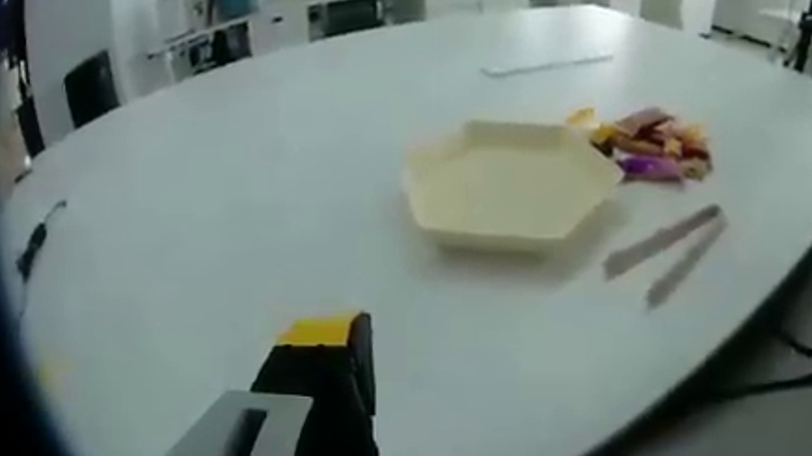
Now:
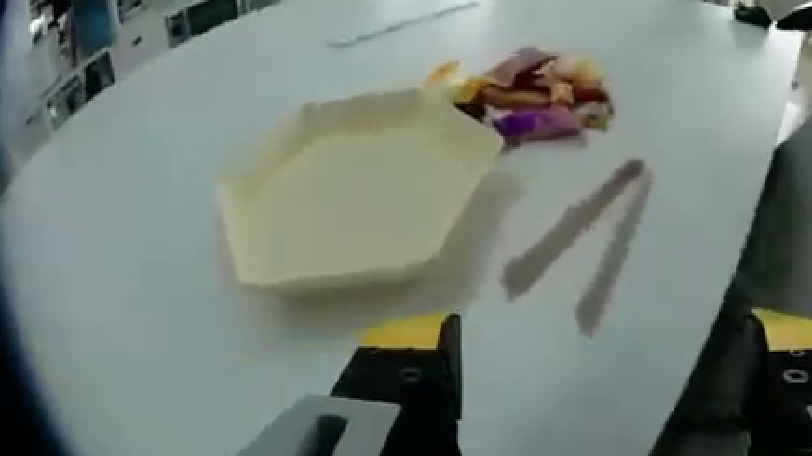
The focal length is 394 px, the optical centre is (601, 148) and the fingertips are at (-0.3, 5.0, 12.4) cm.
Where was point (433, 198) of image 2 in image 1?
[565, 205]
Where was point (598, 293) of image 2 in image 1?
[664, 288]
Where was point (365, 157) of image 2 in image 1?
[516, 168]
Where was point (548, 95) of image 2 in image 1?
[662, 147]
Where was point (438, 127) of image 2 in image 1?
[576, 156]
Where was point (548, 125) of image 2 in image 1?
[657, 171]
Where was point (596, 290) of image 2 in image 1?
[663, 286]
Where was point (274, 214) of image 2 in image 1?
[445, 190]
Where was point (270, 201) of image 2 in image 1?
[441, 182]
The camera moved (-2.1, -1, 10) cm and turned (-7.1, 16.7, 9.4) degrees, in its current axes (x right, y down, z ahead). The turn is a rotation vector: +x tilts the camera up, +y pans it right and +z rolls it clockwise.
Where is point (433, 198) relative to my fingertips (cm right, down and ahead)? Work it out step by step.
Match in image 1: (565, 205)
Lens distortion: too large to triangulate
Depth ≈ 23.9 cm
Right of the camera ≈ -11.0 cm
Down from the camera ≈ 3.2 cm
From the fingertips = (right, down, depth) − fingertips = (-11.0, 3.2, 23.9) − (-0.3, 5.0, 12.4) = (-10.7, -1.8, 11.5) cm
Between the fingers? no
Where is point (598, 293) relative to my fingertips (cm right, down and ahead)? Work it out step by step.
Match in image 1: (664, 288)
Lens distortion: small
Without the rotation = (664, 288) rotated by (7.1, -16.7, -9.4) degrees = (566, 232)
Shift in y = 232 − 293 = -61 px
Pixels from centre = 232 − 148 = 84 px
Depth = (focal length × move down − pixels from centre × move ahead) / shift = (394 × (-1) − 84 × 10) / (-61) = (-394 − 840) / (-61) = -1234 / (-61) = 20.2 cm
Right of the camera ≈ -0.1 cm
Down from the camera ≈ 7.8 cm
From the fingertips = (right, down, depth) − fingertips = (-0.1, 7.8, 20.2) − (-0.3, 5.0, 12.4) = (0.2, 2.8, 7.8) cm
Between the fingers? no
